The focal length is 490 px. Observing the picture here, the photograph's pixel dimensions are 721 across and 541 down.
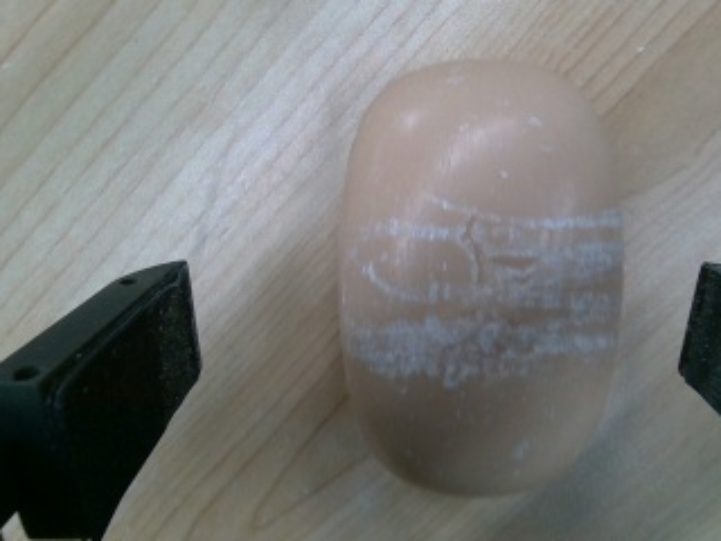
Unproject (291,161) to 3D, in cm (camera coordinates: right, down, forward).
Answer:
(-1.6, -2.5, 11.4)

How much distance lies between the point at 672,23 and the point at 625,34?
11 millimetres

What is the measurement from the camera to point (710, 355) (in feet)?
0.265

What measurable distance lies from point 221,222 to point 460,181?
2.34 inches

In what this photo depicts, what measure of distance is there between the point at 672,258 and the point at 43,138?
150 mm

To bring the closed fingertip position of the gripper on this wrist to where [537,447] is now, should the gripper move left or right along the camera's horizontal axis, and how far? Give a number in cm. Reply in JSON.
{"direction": "right", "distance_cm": 1.8}

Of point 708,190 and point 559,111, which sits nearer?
point 559,111

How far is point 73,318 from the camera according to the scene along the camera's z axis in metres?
0.071

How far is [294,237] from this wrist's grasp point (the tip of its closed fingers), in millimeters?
34

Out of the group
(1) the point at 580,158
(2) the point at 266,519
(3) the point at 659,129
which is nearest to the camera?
(1) the point at 580,158

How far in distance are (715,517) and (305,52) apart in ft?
0.504

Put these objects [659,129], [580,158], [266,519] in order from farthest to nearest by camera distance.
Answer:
[266,519] → [659,129] → [580,158]

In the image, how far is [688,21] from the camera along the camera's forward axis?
10.3 centimetres

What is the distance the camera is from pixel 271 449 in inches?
4.95

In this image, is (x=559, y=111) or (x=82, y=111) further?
(x=82, y=111)

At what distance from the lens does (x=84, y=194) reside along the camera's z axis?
119 millimetres

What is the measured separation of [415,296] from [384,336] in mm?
10

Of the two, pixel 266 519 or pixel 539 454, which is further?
pixel 266 519

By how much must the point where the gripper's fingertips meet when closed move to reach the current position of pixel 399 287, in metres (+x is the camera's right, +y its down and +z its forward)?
(-0.009, 0.001, -0.021)

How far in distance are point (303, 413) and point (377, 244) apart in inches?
2.18

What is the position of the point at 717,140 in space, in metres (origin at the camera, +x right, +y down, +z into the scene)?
(0.082, -0.030, 0.107)

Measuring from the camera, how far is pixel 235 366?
4.84 inches

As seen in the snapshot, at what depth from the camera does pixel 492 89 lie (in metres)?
0.089

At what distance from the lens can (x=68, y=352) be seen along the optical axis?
62 millimetres

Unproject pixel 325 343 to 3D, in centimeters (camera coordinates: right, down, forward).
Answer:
(-0.8, 1.8, 12.0)

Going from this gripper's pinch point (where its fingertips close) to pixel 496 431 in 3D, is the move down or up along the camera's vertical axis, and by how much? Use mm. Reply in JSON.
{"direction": "down", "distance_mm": 29}

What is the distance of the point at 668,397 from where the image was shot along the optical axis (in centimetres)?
11.7
